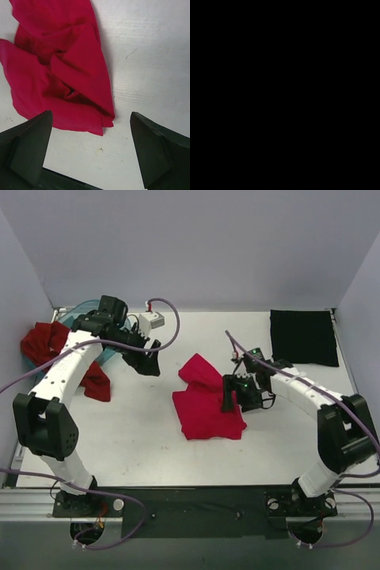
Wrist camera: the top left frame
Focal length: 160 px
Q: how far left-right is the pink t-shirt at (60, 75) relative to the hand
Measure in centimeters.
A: 4.9 centimeters left
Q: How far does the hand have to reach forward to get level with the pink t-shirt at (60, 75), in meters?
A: approximately 0.093 meters
